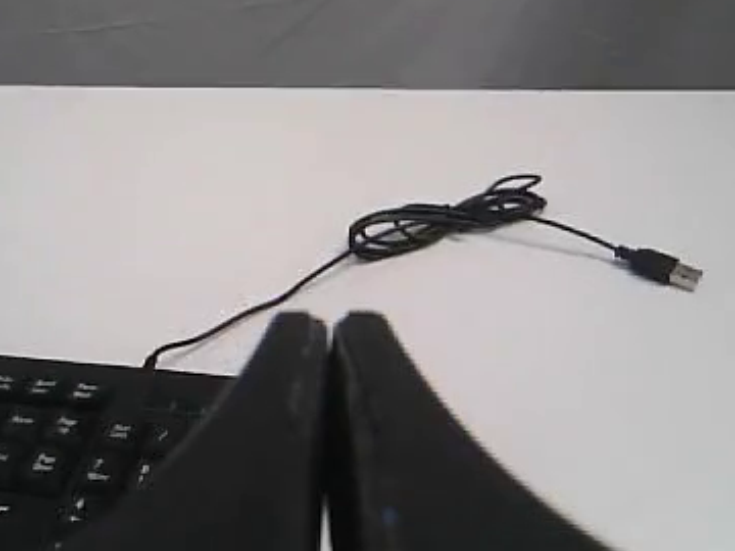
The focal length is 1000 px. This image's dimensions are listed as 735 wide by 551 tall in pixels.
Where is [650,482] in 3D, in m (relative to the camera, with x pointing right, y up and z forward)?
(0.110, -0.079, 0.414)

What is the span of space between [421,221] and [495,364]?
0.349 ft

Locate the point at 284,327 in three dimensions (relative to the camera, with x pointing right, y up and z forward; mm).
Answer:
(-9, -6, 113)

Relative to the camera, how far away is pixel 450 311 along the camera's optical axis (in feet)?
1.642

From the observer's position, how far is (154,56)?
1152 millimetres

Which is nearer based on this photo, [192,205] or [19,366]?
[19,366]

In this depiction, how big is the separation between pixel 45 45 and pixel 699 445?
0.939 m

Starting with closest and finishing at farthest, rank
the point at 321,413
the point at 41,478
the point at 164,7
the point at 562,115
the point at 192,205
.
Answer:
the point at 321,413 < the point at 41,478 < the point at 192,205 < the point at 562,115 < the point at 164,7

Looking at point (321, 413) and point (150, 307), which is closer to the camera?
point (321, 413)

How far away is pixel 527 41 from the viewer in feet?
3.722

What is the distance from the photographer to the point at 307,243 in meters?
0.548

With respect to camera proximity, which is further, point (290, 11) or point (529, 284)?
point (290, 11)

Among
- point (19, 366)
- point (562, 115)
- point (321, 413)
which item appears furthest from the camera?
point (562, 115)

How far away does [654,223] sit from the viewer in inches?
21.88

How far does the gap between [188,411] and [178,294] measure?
0.358 ft

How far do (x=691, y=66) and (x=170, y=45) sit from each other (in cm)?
60.0

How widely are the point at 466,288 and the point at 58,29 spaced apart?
0.794 meters

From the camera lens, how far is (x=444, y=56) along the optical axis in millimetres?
1149

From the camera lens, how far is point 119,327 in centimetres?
49.5

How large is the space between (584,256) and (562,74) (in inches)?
26.45

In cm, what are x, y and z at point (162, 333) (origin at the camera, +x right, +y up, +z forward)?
(-10.0, -2.8, 49.2)

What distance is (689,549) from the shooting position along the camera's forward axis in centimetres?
39.0

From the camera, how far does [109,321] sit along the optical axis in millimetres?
500
